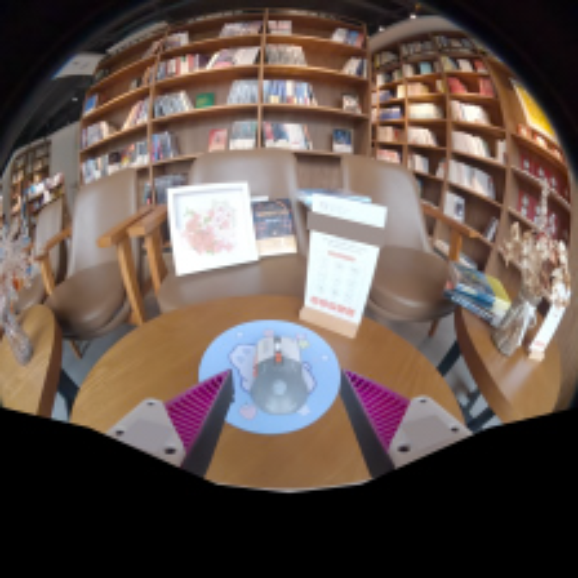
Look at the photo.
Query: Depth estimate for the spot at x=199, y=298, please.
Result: About 22.8 inches from the camera.
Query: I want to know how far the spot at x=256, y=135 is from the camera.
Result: Close to 54.0 inches.
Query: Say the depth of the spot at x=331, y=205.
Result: That's 11.2 inches.
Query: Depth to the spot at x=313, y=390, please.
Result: 10.9 inches from the camera.
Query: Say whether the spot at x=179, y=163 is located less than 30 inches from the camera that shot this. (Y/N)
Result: N
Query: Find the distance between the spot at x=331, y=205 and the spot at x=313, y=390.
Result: Close to 9.8 inches.
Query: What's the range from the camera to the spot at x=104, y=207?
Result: The spot at x=104, y=207 sits about 27.5 inches away.
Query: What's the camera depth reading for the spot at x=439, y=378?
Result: 11.2 inches, roughly.
